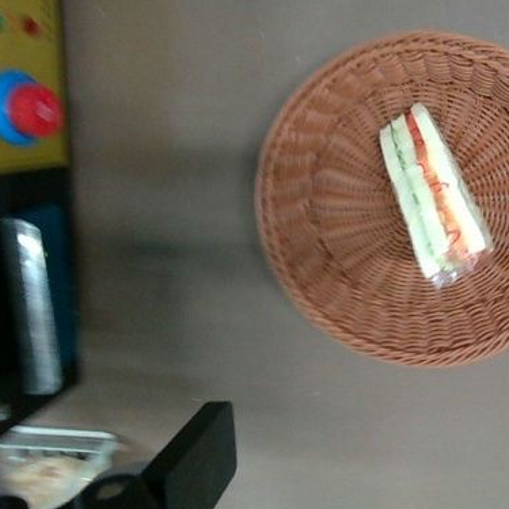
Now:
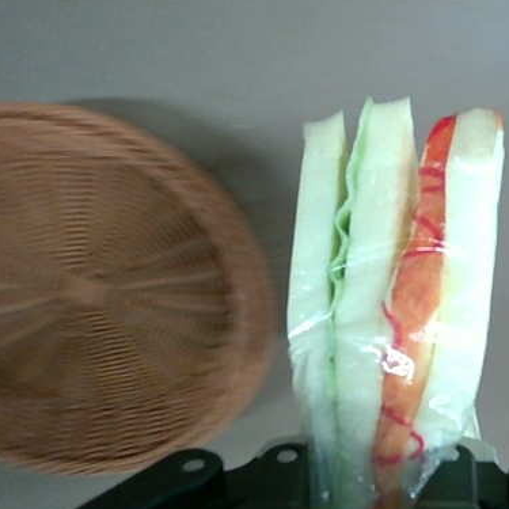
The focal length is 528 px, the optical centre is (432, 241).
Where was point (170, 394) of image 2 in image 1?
[455, 310]
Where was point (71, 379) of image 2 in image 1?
[380, 277]
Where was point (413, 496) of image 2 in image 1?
on the gripper
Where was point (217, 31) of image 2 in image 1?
out of view
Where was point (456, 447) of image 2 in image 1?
on the gripper
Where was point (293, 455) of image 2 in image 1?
on the gripper
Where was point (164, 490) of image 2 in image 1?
on the gripper
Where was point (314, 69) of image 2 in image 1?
out of view
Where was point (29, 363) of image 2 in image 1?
[354, 254]
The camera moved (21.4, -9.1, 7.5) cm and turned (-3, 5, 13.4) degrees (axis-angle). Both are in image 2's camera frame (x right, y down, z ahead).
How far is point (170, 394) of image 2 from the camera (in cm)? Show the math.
In image 1: (455, 310)
Lens distortion: small
With the camera's turn undone = (455, 310) rotated by (3, -5, -13.4) degrees = (421, 280)
Disparity in x = 421 - 170 = 251 px
Pixels from centre = 421 - 432 = -11 px
Depth = (focal length × move right - pixels from centre × move ahead) / disparity = (528 × 21.4 - (-11) × 7.5) / 251 = (11299.2 - (-82.5)) / 251 = 11381.7 / 251 = 45.3 cm
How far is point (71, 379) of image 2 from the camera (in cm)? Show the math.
In image 1: (380, 277)
Lens distortion: small
With the camera's turn undone = (380, 277) rotated by (3, -5, -13.4) degrees = (340, 266)
Disparity in x = 340 - 71 = 269 px
Pixels from centre = 340 - 432 = -92 px
Depth = (focal length × move right - pixels from centre × move ahead) / disparity = (528 × 21.4 - (-92) × 7.5) / 269 = (11299.2 - (-690)) / 269 = 11989.2 / 269 = 44.6 cm
